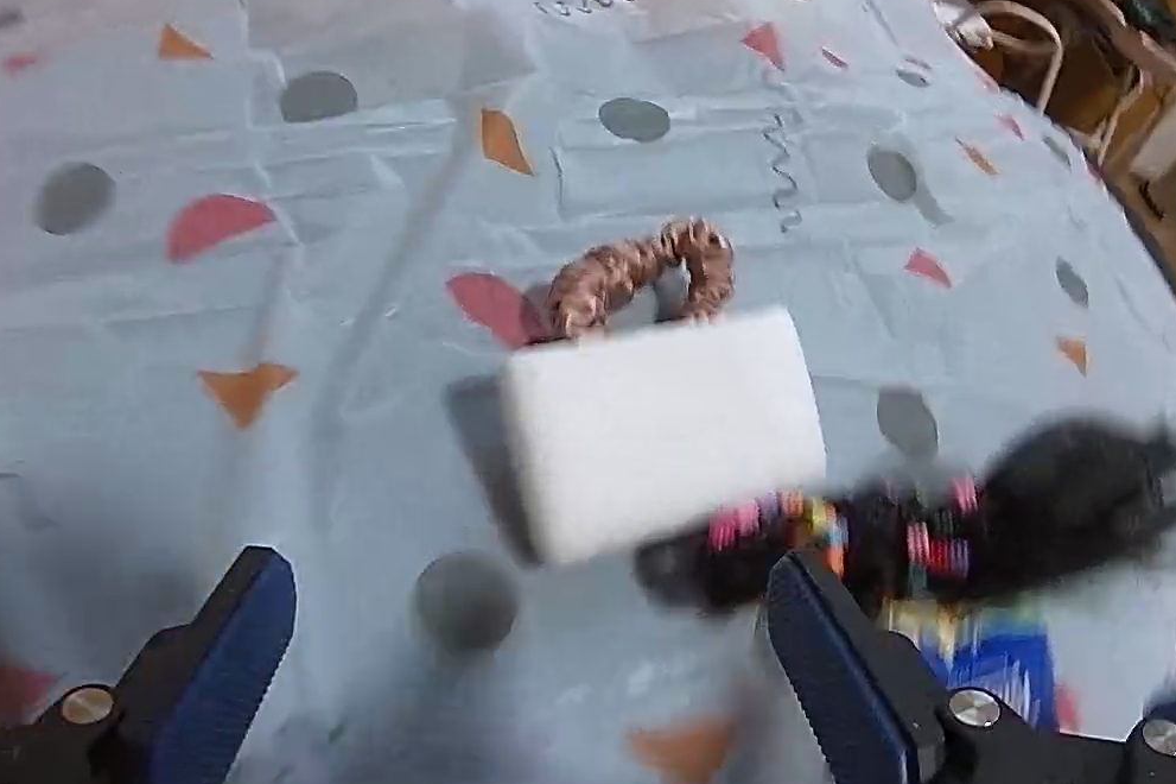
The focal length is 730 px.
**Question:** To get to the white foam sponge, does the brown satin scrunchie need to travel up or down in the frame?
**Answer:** down

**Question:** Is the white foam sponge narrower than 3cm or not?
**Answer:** no

